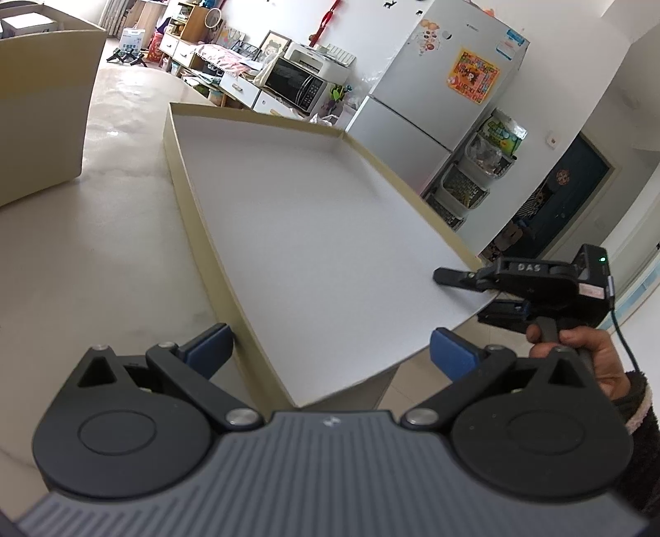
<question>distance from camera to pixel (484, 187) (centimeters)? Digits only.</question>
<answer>150.5</answer>
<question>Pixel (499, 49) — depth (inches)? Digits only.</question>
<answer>40.1</answer>
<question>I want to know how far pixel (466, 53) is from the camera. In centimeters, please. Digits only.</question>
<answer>111.1</answer>
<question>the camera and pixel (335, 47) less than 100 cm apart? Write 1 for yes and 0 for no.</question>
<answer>0</answer>
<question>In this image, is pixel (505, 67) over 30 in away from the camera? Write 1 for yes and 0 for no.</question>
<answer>1</answer>
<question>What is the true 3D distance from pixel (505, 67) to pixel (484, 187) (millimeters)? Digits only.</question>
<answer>670</answer>
